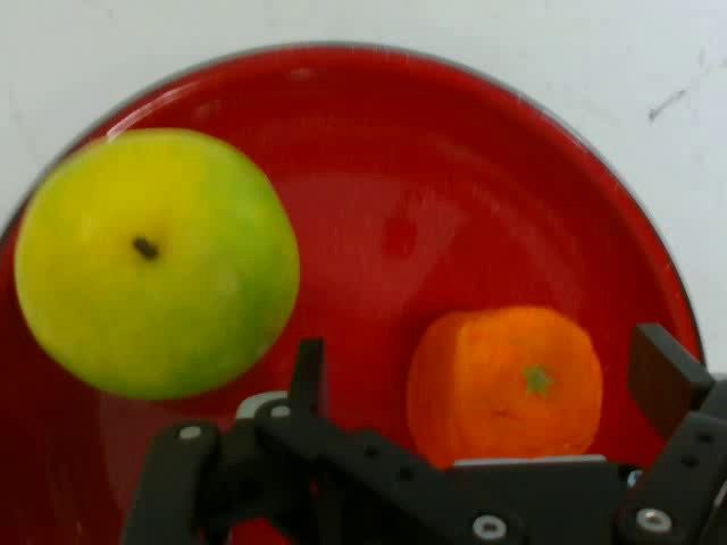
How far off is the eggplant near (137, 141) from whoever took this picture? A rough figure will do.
This photo doesn't show any eggplant.
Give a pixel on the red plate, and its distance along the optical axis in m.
(454, 170), 0.26 meters
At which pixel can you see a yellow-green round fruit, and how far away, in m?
(152, 261), 0.18 meters
